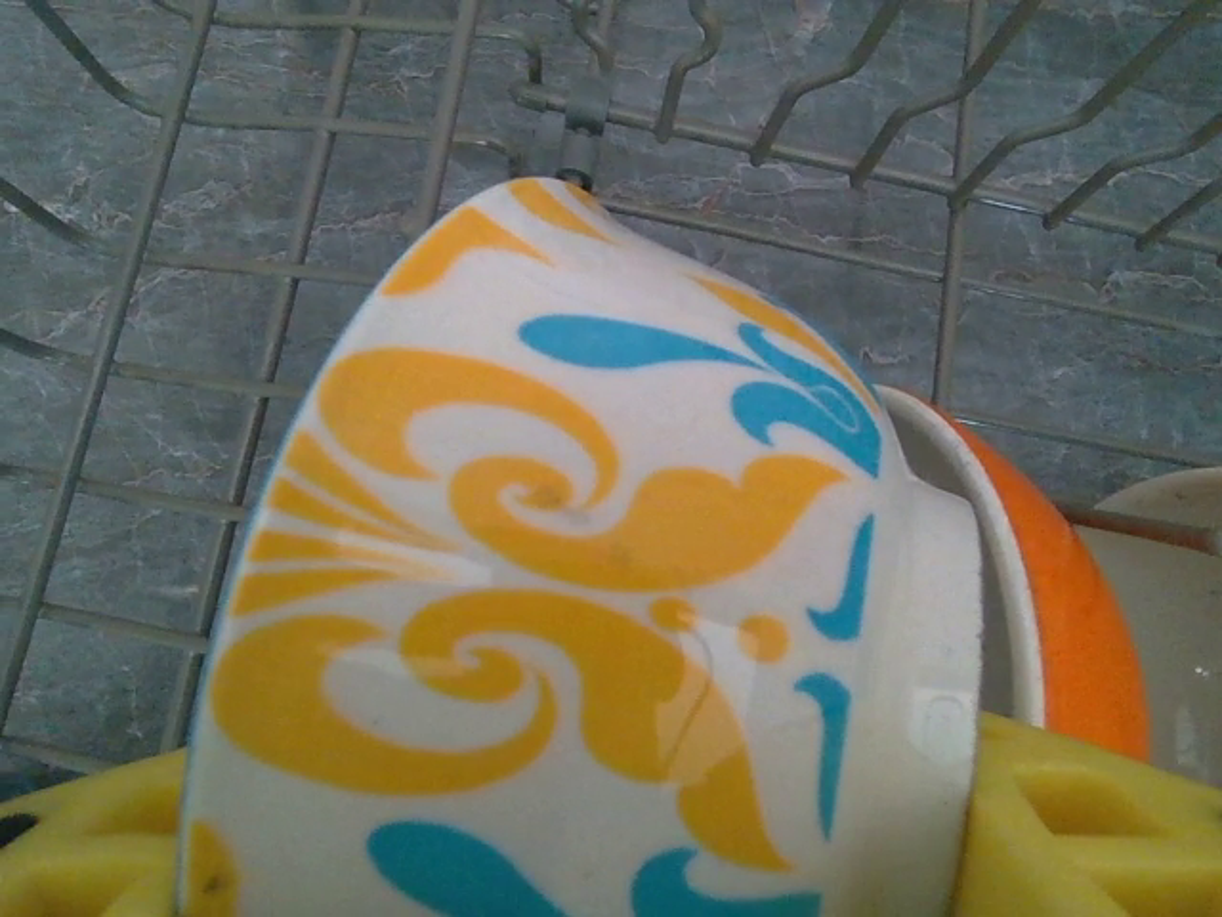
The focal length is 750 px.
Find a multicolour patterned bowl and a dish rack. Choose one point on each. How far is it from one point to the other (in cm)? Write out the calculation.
Multicolour patterned bowl: at (600, 629), depth: about 5.7 cm
Dish rack: at (974, 186), depth: about 19.8 cm
Gap in the image plane: about 12.8 cm
Depth gap = 19.8 - 5.7 = 14.1 cm
Straight-line distance = sqrt(gap in the image plane^2 + depth gap^2) = sqrt(12.8^2 + 14.1^2) = 19.0 cm
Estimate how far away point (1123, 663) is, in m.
0.11
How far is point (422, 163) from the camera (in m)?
0.23
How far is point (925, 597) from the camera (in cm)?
6.9
